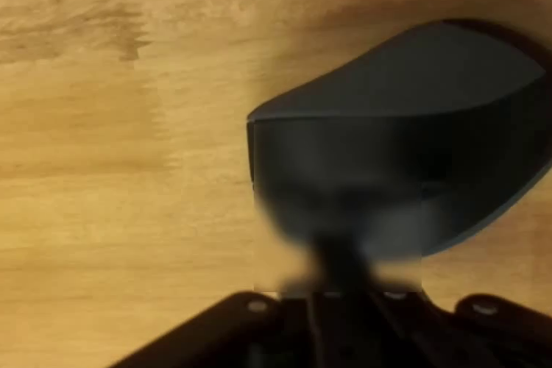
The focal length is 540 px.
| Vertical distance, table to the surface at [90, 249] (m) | 0.000 |
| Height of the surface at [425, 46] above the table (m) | 0.017 |
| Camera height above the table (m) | 0.186 |
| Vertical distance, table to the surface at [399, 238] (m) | 0.041 |
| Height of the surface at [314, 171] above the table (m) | 0.038 |
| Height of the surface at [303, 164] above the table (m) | 0.036 |
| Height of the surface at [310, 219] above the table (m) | 0.040 |
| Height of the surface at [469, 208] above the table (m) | 0.038 |
